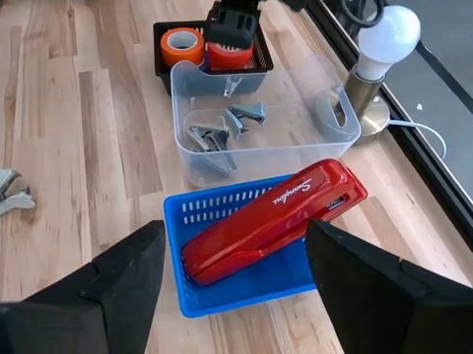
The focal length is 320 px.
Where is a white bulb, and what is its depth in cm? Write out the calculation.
Pixel: (388, 39)
Endpoints: (371, 28), (401, 59)
Size in pixels = √((401 − 371)² + (59 − 28)²) = 43 px
Physical size ≈ 4.6 cm
Depth = focal length × physical size / size in pixels = 320 × 4.6 / 43 = 34.2 cm
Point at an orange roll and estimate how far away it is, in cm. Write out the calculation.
Pixel: (182, 39)
Endpoints: (161, 47), (203, 46)
Size in pixels = √((203 − 161)² + (47 − 46)²) = 42 px
Physical size ≈ 5.8 cm
Depth = focal length × physical size / size in pixels = 320 × 5.8 / 42 = 44.2 cm
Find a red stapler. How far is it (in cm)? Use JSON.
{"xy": [320, 192], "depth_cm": 24.4}
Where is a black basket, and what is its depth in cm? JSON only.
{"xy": [261, 59], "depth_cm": 45.1}
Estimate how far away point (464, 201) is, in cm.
36.7
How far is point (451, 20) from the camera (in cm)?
201.4
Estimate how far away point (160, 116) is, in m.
0.443
